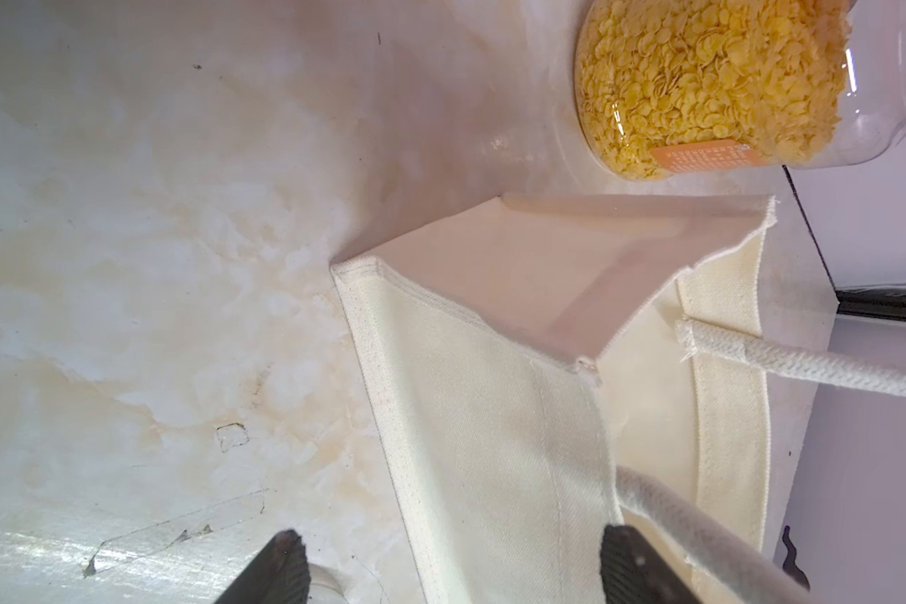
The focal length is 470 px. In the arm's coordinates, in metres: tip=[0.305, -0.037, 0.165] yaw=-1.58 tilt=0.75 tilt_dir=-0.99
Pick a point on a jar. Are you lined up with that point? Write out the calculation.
Jar: pixel (837, 26)
Where the gripper would land if it went straight down: (245, 394)
Gap right in the image ≈ 0.240 m
Gap up in the image ≈ 0.160 m
Image right, in the arm's axes = (cos(yaw), sin(yaw)) = (cos(-1.58), sin(-1.58)) = (-0.009, -1.000)
Image up, in the arm's axes = (-sin(yaw), cos(yaw)) = (1.000, -0.009)
Move = gap right × image right + gap up × image up = 0.240 × (-0.009, -1.000) + 0.160 × (1.000, -0.009) = (0.158, -0.241) m
Target = tip + move = (0.305, -0.037) + (0.158, -0.241) = (0.463, -0.278) m
Distance to move = √(0.158² + (-0.241)²) = 0.288 m
Lined up (within 0.02 m)? 0.288 ≥ 0.02, so no
